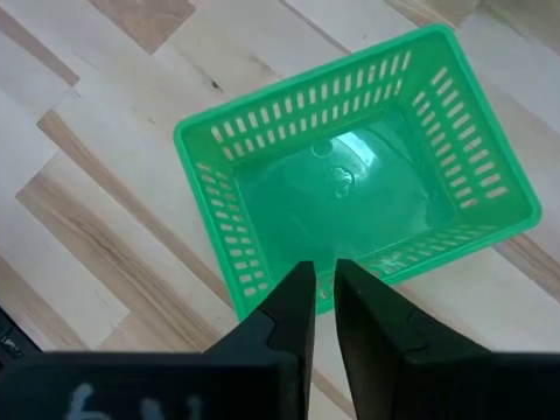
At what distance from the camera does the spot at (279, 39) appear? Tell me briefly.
Approximately 25.7 cm.

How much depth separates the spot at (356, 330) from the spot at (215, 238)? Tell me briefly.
9.0 cm, approximately.

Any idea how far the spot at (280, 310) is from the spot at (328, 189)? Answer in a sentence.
I get 17.0 cm.

